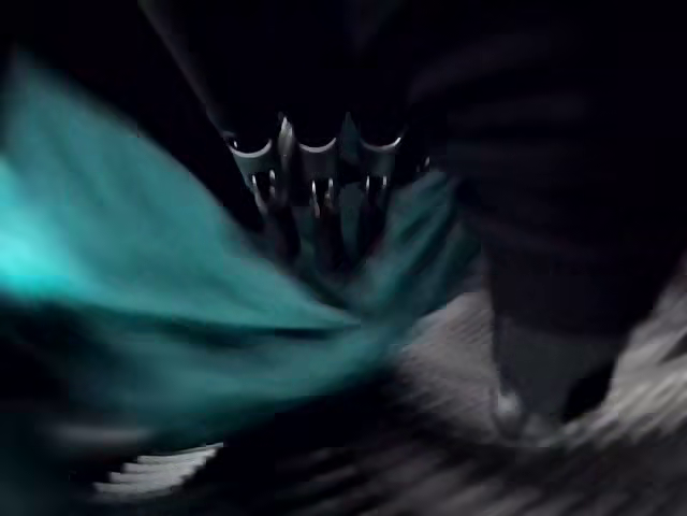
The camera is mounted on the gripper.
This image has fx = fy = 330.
Q: the depth at the surface at (649, 439)? In centimetres, please.
A: 14.5 centimeters
Q: Straight-line distance, the surface at (286, 407) to the surface at (29, 411)? In centimetres, please.
A: 6.7 centimeters
Q: I'm trying to figure out if the surface at (29, 411) or the surface at (286, 407) is closer to the camera. Which?
A: the surface at (29, 411)
